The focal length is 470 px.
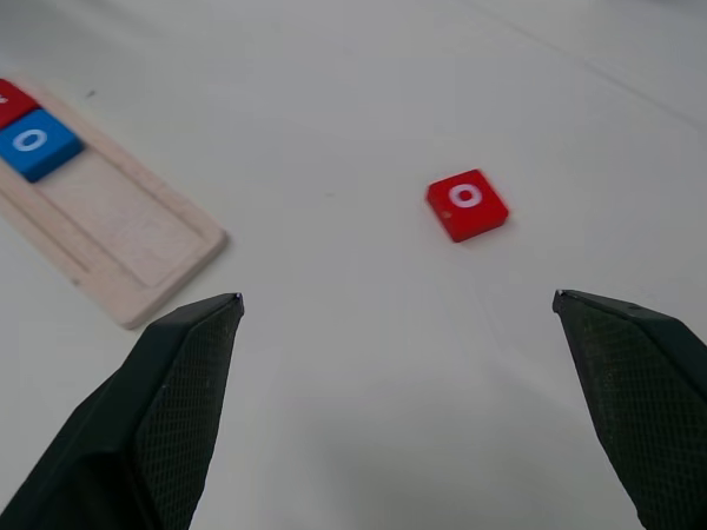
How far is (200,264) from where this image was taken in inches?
8.85

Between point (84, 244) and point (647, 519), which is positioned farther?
point (84, 244)

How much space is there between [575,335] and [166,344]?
80 millimetres

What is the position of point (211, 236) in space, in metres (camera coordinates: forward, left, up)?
(0.230, 0.070, 0.014)

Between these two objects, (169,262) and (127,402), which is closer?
(127,402)

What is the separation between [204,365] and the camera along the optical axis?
7.8 cm

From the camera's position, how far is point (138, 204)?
24.1cm

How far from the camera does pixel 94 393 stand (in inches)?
2.57

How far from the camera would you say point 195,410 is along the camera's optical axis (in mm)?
72

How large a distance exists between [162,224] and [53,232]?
2.17 inches

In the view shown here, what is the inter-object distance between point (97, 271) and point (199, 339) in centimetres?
17.8

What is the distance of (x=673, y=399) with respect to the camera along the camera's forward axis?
0.218 feet

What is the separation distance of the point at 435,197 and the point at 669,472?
177 millimetres

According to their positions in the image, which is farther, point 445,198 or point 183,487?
point 445,198

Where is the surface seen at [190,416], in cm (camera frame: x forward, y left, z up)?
(7.1, 2.5, -2.3)

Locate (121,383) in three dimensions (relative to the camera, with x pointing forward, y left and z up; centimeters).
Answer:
(6.5, 3.2, -1.7)

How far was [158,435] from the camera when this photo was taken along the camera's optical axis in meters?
0.062

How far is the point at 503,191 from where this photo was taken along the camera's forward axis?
0.844ft

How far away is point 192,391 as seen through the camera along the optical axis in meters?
0.072
